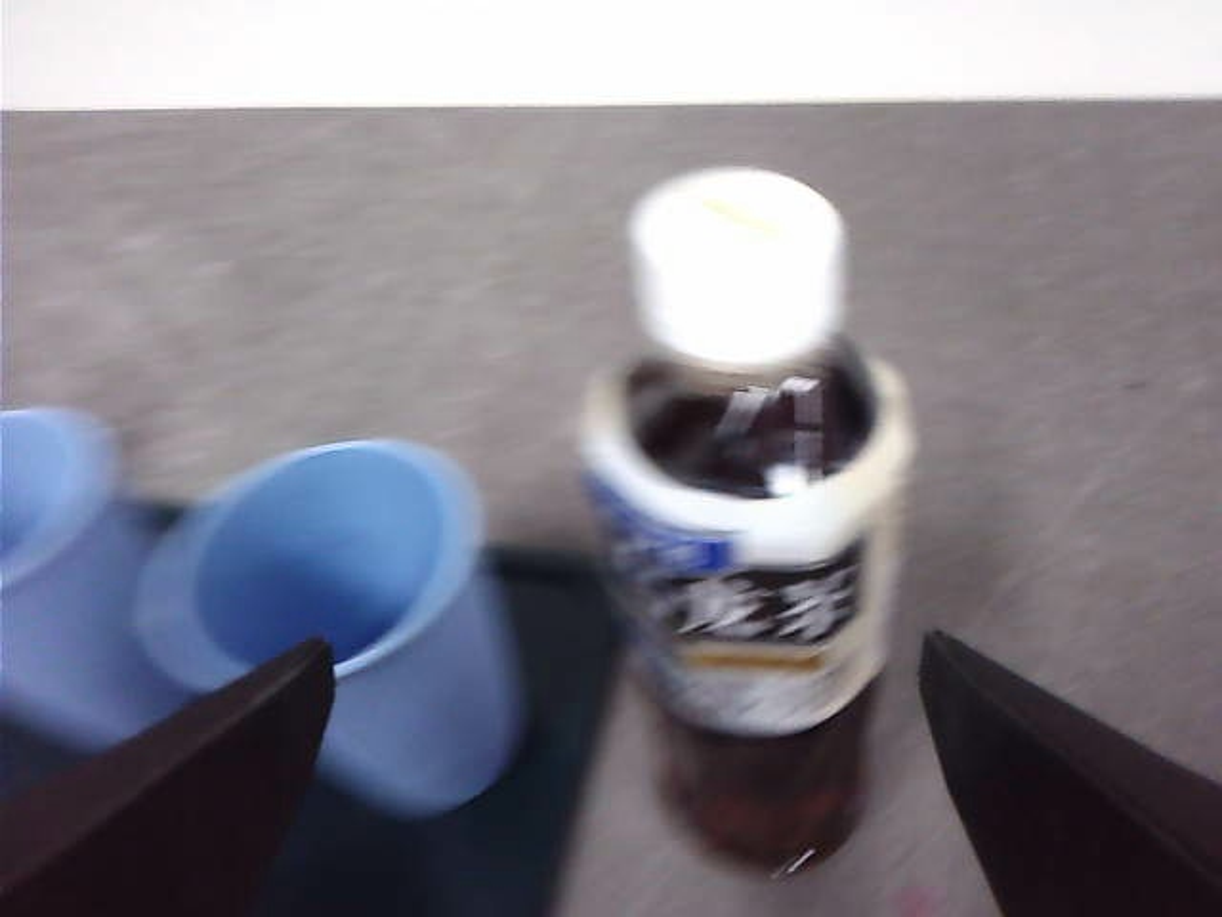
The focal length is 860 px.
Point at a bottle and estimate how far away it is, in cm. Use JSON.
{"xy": [745, 453], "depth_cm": 14.0}
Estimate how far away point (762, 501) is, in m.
0.140
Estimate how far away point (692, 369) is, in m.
0.140
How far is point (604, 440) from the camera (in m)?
0.153
